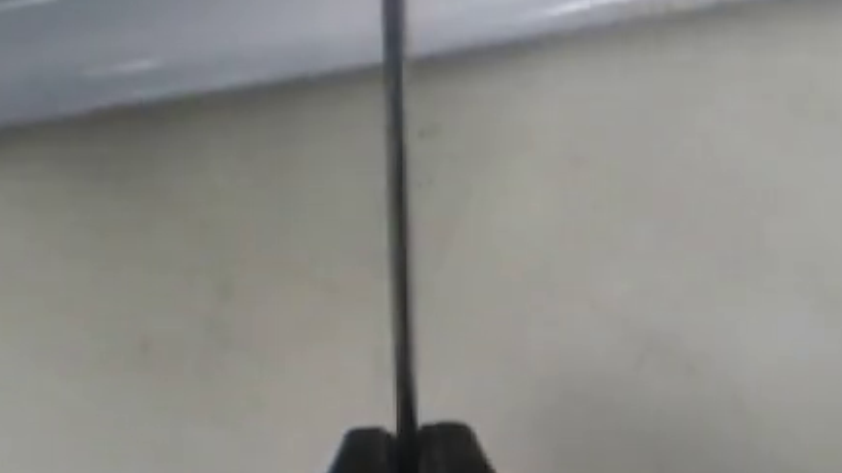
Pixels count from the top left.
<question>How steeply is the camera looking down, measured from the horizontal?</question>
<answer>Approximately 77 deg.</answer>
